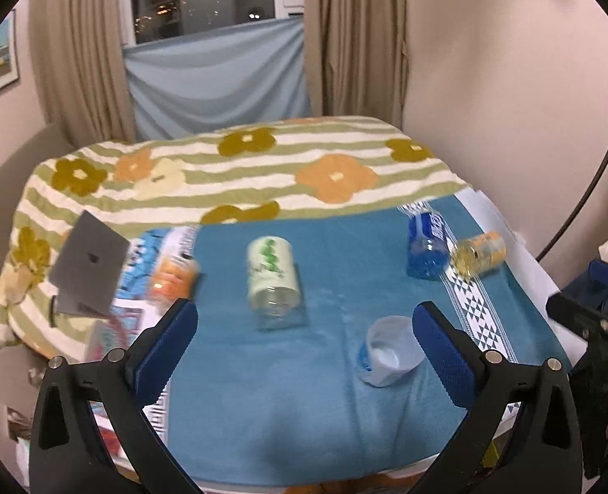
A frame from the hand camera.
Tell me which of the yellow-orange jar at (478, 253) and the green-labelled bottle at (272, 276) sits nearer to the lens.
green-labelled bottle
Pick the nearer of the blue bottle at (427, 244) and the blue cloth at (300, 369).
blue cloth
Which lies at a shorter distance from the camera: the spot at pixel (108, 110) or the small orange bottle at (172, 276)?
small orange bottle at (172, 276)
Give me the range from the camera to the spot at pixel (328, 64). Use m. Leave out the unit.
1.010
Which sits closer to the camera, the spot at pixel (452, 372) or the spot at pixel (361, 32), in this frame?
spot at pixel (452, 372)
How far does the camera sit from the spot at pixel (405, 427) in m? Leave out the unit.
0.201
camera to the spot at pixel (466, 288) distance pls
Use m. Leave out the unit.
0.310
